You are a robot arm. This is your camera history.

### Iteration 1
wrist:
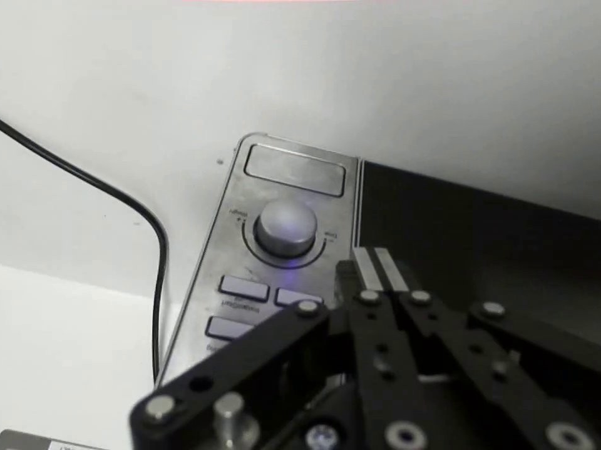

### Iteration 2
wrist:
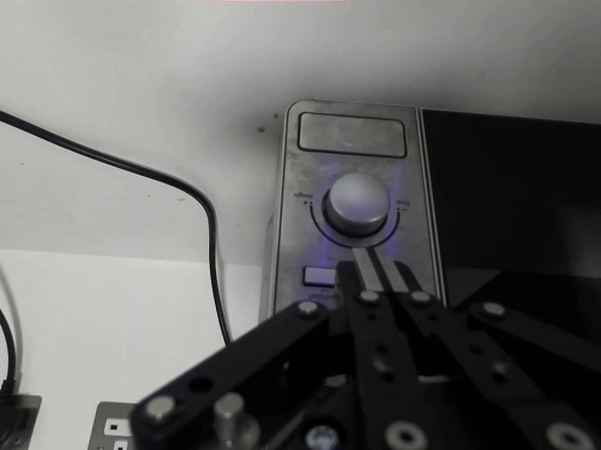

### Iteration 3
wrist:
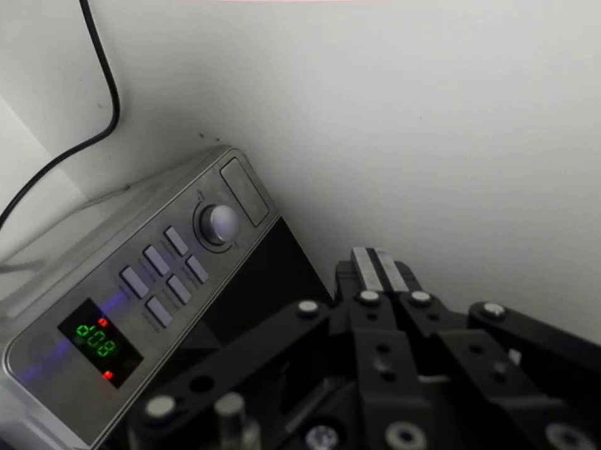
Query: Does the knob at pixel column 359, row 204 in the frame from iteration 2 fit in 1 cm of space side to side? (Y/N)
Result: N
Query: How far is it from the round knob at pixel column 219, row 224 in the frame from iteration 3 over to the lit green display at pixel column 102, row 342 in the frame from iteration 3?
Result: The real-world distance between the round knob at pixel column 219, row 224 in the frame from iteration 3 and the lit green display at pixel column 102, row 342 in the frame from iteration 3 is approximately 11.5 cm.
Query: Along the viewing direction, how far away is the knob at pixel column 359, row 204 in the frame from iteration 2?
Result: Seen from the camera, the knob at pixel column 359, row 204 in the frame from iteration 2 lies at a depth of 20.5 cm.
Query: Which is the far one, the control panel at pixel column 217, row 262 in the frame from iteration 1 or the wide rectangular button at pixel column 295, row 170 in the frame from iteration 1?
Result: Ranking the control panel at pixel column 217, row 262 in the frame from iteration 1 and the wide rectangular button at pixel column 295, row 170 in the frame from iteration 1 by depth, the farther comes out as the wide rectangular button.
